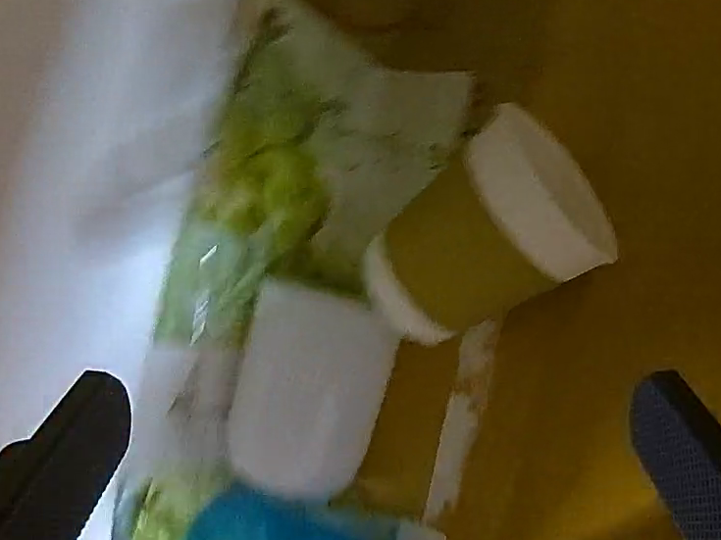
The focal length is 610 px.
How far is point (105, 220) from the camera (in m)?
0.218
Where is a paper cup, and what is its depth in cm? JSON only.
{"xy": [511, 222], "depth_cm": 22.3}
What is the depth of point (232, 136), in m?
0.263
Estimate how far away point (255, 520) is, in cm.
26.0
